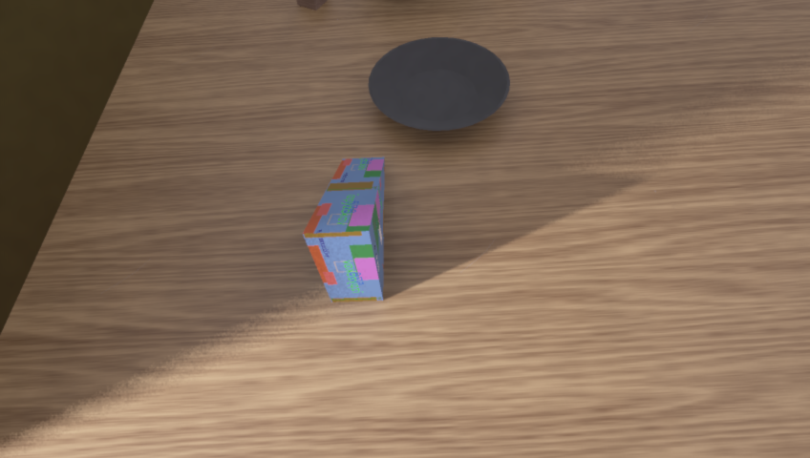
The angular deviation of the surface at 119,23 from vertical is 0°.
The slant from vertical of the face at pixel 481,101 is 60°.
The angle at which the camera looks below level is 57°.
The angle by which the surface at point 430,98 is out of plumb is 90°.
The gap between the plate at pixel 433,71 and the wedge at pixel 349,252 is 1.4 inches.
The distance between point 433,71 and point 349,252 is 11.4 inches.
